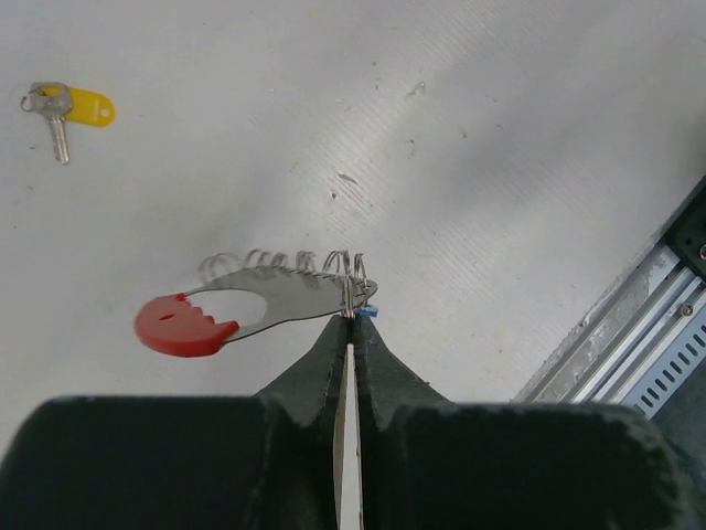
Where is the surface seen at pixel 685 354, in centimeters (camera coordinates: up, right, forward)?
(-8.0, 30.9, 39.8)

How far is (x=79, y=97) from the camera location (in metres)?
0.29

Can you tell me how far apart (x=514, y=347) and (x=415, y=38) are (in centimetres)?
26.0

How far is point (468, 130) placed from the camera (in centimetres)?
33.5

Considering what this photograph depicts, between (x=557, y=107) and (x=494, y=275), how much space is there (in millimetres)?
142

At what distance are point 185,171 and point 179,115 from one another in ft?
0.13

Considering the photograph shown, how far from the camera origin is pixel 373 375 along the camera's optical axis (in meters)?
0.09

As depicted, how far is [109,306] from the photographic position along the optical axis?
1.035ft

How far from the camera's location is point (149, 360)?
0.33 metres

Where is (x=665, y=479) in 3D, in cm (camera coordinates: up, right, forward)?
(-1.5, 2.2, 3.1)

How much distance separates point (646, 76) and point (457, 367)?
0.28 metres

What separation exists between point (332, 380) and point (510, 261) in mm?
300

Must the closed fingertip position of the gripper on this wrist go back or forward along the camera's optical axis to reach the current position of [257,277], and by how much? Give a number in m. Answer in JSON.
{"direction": "forward", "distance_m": 0.175}

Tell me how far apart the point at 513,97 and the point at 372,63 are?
0.374ft

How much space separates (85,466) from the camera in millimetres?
31

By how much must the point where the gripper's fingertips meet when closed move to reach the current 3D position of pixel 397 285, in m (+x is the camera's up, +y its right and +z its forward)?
(0.005, 0.035, 0.195)

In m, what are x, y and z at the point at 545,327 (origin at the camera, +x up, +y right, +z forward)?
(-0.050, 0.165, 0.370)

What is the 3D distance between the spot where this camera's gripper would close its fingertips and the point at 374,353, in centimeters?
4.6

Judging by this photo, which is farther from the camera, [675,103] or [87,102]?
[675,103]

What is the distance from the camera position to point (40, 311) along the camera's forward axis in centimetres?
30.9

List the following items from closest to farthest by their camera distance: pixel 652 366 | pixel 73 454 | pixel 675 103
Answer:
pixel 73 454 → pixel 675 103 → pixel 652 366

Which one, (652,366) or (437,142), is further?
(652,366)

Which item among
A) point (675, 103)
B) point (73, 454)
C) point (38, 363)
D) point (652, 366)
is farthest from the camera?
point (652, 366)

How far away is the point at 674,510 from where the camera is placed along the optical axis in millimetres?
29

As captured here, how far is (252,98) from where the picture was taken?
0.31m

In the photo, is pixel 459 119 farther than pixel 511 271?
No

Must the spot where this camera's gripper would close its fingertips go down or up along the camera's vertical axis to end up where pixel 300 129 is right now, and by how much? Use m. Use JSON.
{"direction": "up", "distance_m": 0.120}
